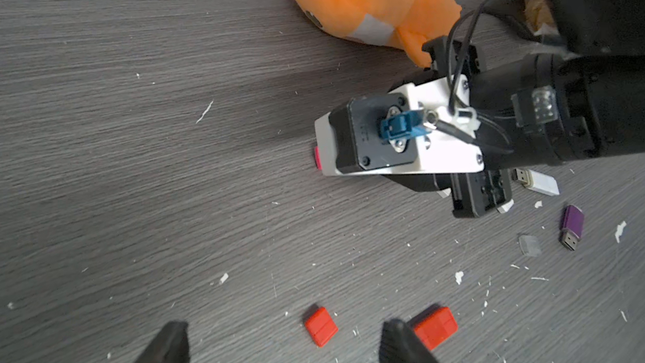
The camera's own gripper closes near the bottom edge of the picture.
Forward gap along the approach axis between gripper tips and the red cap at pixel (439,325)?
A. 10.8cm
B. 3.1cm
C. 5.8cm
=> A. 10.8cm
Could you estimate how far the purple drive is from the fingertips of the gripper?
A. 39.1cm
B. 73.6cm
C. 11.0cm
D. 20.7cm
=> A. 39.1cm
How big is the sideways gap from the hand to the red cap at pixel (439,325), and which way?
A. 11.7cm to the right
B. 11.7cm to the left
=> A. 11.7cm to the right
